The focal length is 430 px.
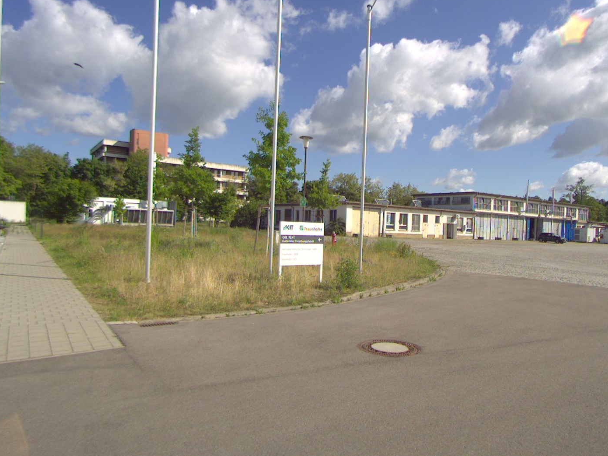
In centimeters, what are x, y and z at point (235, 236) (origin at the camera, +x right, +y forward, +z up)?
(-274, 1750, -31)

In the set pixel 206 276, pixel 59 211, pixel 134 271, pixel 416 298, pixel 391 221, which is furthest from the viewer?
pixel 391 221

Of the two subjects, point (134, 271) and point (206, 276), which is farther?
point (134, 271)

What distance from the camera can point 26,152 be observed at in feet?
251

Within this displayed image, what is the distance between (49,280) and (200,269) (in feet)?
10.1

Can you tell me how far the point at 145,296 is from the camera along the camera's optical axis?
774 centimetres

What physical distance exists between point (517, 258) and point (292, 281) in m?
16.7

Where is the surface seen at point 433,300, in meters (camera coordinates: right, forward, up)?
(2.66, 8.73, -1.41)

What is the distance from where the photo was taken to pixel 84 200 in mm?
50196

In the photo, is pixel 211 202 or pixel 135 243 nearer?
pixel 135 243

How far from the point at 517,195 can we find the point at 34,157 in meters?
84.9

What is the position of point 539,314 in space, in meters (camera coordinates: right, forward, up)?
(4.06, 7.27, -1.43)

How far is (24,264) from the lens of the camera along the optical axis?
11843 millimetres

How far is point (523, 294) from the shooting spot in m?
9.63

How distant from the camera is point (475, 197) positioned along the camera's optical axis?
68816 millimetres

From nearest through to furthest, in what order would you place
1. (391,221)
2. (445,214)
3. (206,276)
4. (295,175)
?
(206,276) → (295,175) → (391,221) → (445,214)

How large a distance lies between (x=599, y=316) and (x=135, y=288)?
27.8ft

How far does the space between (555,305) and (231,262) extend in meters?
8.29

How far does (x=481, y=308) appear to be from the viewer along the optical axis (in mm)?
7822

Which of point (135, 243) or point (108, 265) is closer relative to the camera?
point (108, 265)

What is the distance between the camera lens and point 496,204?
236 ft

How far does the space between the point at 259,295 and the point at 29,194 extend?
8632 cm

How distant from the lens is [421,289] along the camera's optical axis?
33.5 ft
